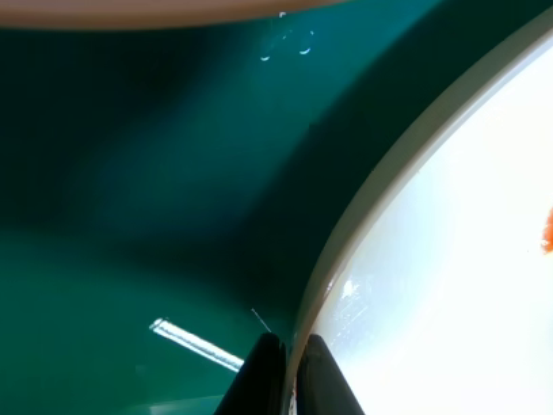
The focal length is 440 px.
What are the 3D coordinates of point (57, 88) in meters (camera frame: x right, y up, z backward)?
(-0.033, 0.018, -0.066)

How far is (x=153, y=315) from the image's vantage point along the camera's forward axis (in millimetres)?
96

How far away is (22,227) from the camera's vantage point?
0.253ft

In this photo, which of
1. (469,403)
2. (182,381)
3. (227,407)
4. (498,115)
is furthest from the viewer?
(469,403)

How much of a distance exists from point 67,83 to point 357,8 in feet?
0.149

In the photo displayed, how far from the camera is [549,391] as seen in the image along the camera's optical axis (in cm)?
14.1

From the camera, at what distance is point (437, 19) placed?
72 mm

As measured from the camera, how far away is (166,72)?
0.217 feet

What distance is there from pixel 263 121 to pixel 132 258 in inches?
1.47

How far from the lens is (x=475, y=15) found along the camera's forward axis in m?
0.073

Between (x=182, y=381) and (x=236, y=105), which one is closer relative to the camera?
(x=236, y=105)

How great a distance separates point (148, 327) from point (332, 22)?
0.239 feet

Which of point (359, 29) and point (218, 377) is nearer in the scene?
point (359, 29)

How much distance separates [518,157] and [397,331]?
0.049 metres

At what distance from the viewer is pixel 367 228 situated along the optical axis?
9.1 cm

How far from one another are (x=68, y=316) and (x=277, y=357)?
4.5cm

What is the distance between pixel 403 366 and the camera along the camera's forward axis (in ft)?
0.373

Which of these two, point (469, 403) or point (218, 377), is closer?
point (218, 377)

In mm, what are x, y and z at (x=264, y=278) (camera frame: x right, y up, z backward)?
(-2, -15, -96)

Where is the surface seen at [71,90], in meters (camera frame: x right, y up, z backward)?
(-0.031, 0.018, -0.066)

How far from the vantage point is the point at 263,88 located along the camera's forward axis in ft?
0.233

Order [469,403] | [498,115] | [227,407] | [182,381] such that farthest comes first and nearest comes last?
1. [469,403]
2. [182,381]
3. [498,115]
4. [227,407]

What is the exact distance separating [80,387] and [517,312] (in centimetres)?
11.3
